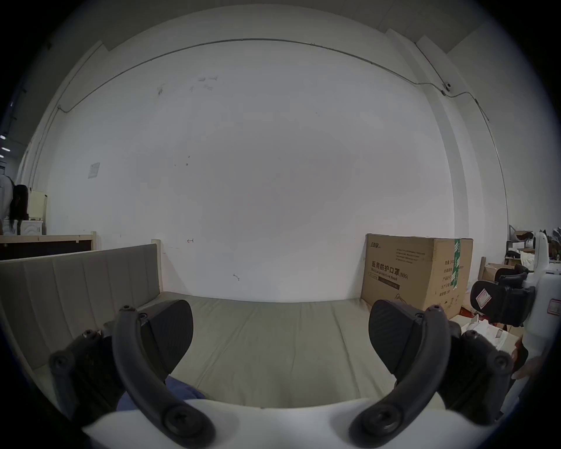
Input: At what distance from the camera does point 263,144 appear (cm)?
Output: 108.0
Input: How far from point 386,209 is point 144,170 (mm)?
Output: 1962
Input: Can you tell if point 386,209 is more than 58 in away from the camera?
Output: No.
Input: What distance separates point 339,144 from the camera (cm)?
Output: 112.2
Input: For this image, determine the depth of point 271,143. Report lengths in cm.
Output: 108.4
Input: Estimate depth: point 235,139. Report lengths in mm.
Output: 1064
